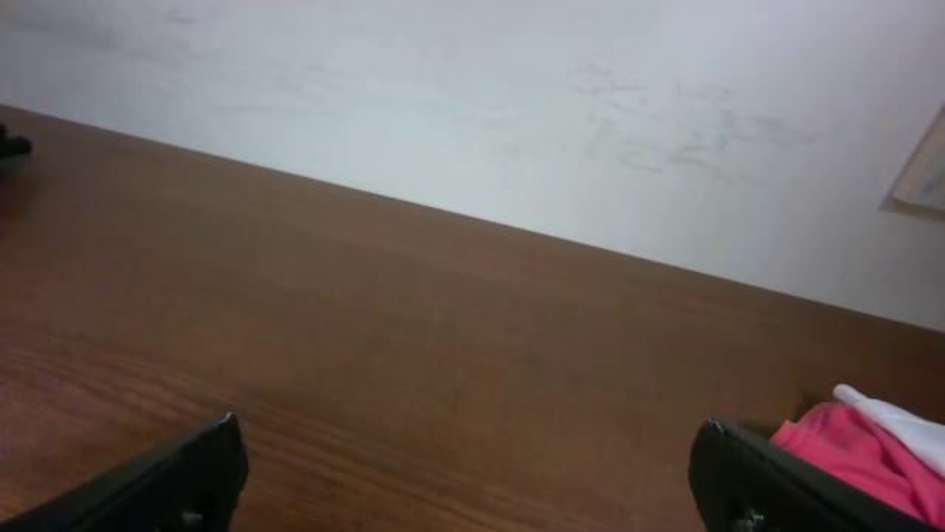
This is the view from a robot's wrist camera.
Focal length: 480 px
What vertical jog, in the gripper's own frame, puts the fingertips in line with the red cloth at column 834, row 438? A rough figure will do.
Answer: Go 19 cm down.
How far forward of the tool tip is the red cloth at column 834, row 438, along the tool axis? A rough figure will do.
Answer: Around 20 cm forward.
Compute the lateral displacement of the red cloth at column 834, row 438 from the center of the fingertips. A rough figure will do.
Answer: About 27 cm to the right, I think.
